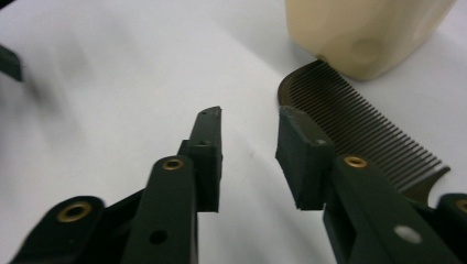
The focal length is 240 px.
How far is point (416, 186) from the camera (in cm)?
12.9
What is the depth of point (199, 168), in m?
0.079
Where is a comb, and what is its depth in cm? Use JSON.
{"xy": [315, 90], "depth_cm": 16.8}
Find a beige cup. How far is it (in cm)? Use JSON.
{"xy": [360, 34], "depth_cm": 12.8}
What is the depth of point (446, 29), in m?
0.170
